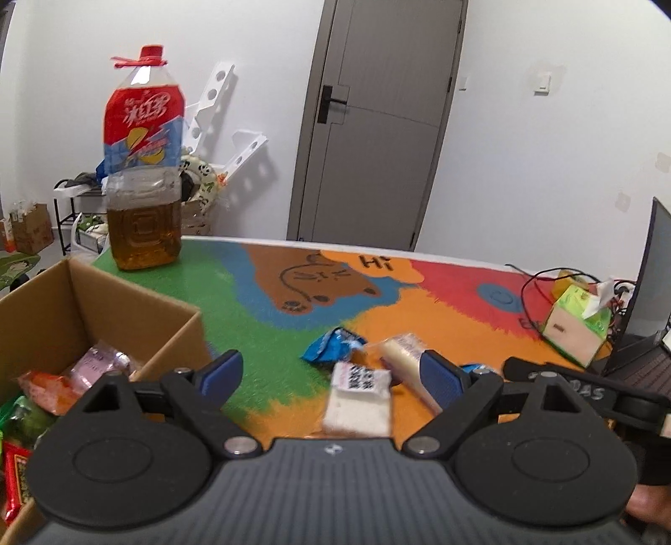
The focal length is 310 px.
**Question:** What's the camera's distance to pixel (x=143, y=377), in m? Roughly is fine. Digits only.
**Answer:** 0.12

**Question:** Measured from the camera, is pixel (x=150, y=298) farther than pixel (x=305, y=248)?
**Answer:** nope

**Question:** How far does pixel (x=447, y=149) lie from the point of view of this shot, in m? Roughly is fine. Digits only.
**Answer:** 1.69

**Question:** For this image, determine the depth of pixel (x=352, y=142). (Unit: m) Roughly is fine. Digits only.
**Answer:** 1.71

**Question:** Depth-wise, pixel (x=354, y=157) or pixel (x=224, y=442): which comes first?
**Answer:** pixel (x=224, y=442)

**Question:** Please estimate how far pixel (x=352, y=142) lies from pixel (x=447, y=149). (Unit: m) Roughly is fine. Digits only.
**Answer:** 0.58

